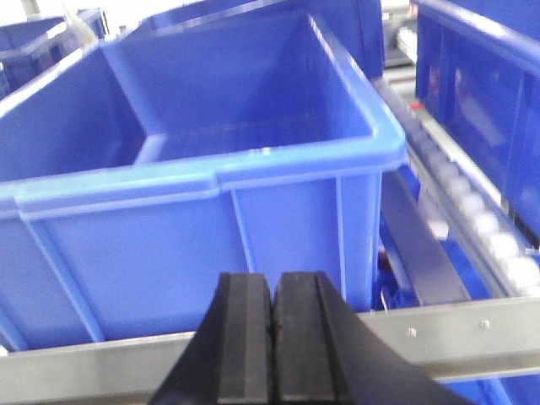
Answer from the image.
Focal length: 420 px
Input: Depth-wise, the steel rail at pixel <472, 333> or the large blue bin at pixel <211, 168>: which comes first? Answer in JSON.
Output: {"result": "large blue bin"}
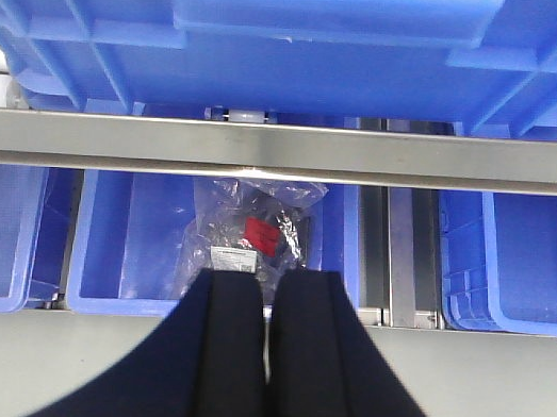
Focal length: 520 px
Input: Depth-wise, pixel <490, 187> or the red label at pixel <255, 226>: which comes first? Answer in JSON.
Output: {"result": "pixel <490, 187>"}
